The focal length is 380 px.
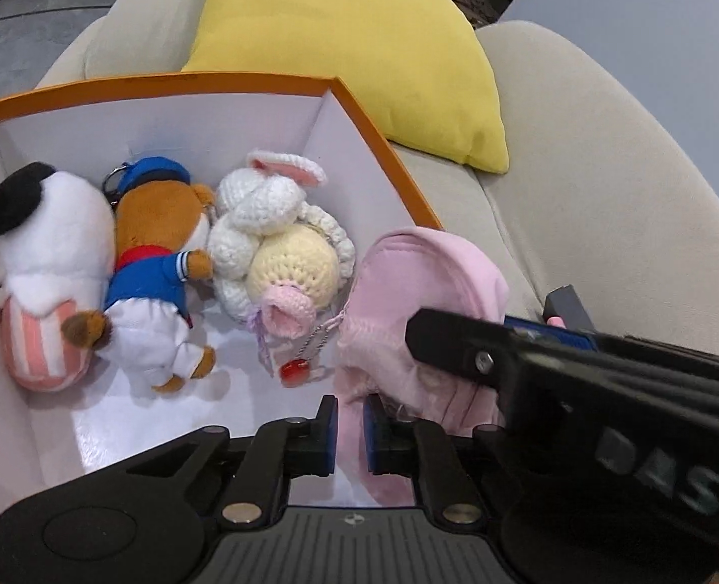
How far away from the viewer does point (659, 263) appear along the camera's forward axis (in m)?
0.31

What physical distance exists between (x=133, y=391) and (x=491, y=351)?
0.18 metres

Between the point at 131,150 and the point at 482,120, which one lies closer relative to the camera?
the point at 131,150

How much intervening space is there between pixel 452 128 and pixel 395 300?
329mm

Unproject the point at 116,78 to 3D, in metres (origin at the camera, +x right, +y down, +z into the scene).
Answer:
(-0.120, -0.110, 0.137)

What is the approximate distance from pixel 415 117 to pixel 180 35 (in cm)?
30.5

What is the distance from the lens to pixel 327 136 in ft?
0.69

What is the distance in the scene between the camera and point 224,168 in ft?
0.69

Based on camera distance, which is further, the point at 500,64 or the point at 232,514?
the point at 500,64

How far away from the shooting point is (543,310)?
1.147ft

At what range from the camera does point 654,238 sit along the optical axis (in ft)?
1.03

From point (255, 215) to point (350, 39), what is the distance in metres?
0.29

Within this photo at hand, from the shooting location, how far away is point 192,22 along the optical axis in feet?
1.13

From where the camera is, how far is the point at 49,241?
0.373ft

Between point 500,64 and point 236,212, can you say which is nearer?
point 236,212

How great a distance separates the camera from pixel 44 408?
0.14 meters

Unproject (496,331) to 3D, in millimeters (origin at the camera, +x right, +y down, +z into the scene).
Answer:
(37, 10, 96)

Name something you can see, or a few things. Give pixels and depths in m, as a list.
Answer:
- blue sailor suit [149, 279]: 0.161 m
- crocheted white bunny [270, 240]: 0.171 m
- orange box [381, 145]: 0.180 m
